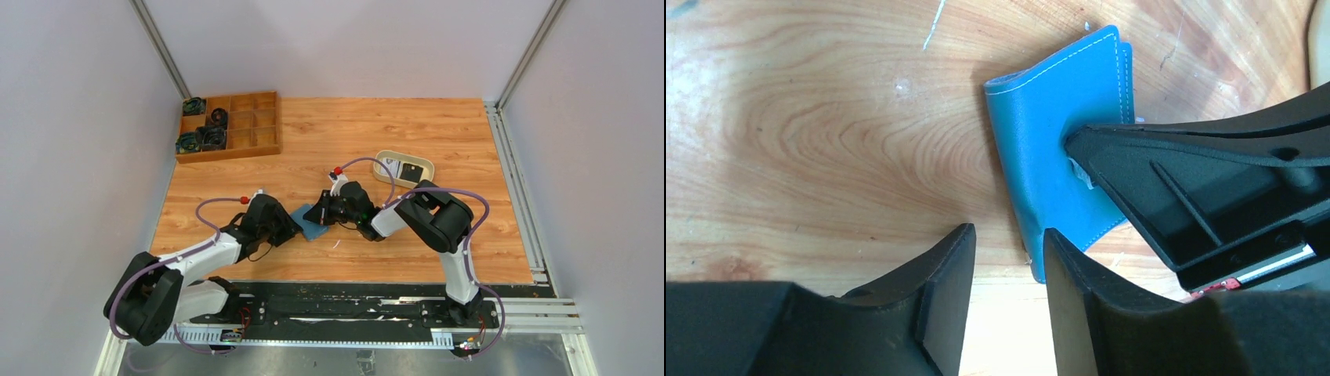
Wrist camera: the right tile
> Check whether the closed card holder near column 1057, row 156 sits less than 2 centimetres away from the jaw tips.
No.
